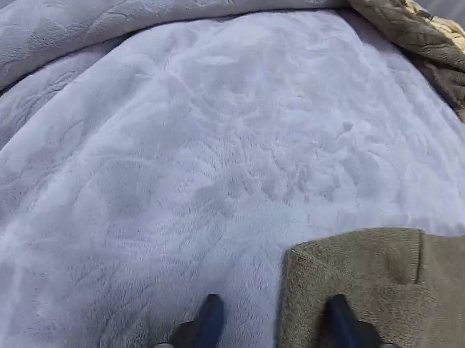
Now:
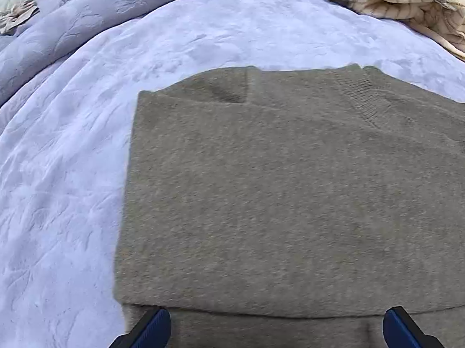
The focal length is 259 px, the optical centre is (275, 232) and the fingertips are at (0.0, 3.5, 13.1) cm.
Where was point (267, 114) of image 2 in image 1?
[430, 303]
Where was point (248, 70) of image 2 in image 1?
[421, 243]
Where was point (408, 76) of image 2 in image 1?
out of view
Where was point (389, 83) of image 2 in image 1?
out of view
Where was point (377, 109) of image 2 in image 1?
out of view
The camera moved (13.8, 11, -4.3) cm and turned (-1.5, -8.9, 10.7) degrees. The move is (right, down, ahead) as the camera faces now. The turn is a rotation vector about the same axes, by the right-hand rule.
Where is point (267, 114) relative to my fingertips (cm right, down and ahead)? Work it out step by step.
In image 1: (430, 303)
Lens distortion: too large to triangulate
Depth by eye ≈ 17.0 cm
Right of the camera ≈ -0.6 cm
Down from the camera ≈ -8.3 cm
Offset = (right, down, depth) - fingertips = (-0.6, -8.3, 17.0) - (0.0, 3.5, 13.1) = (-0.6, -11.8, 3.9) cm
Between the fingers? no
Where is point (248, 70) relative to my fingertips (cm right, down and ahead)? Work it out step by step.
In image 1: (421, 243)
Lens distortion: too large to triangulate
Depth by eye ≈ 17.8 cm
Right of the camera ≈ -2.2 cm
Down from the camera ≈ -13.0 cm
Offset = (right, down, depth) - fingertips = (-2.2, -13.0, 17.8) - (0.0, 3.5, 13.1) = (-2.2, -16.5, 4.7) cm
Between the fingers? no
